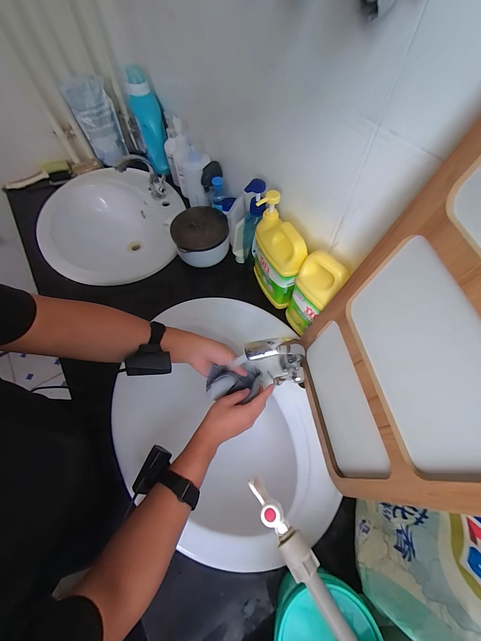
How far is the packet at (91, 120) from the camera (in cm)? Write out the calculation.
Edges: (73, 77), (118, 164)
Physical span ~ 35.8 cm
Span in the image = sqrt((118 - 73)**2 + (164 - 77)**2) = 98 px
Focal length ~ 260 px
Distance from the camera = focal length * physical span / span in the image = 260 * 35.8 / 98 = 95.0 cm
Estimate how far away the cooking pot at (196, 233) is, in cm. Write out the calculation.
Edges: (199, 206), (199, 268)
Physical span ~ 17.5 cm
Span in the image = 268 - 206 = 62 px
Distance from the camera = focal length * physical span / span in the image = 260 * 17.5 / 62 = 73.4 cm
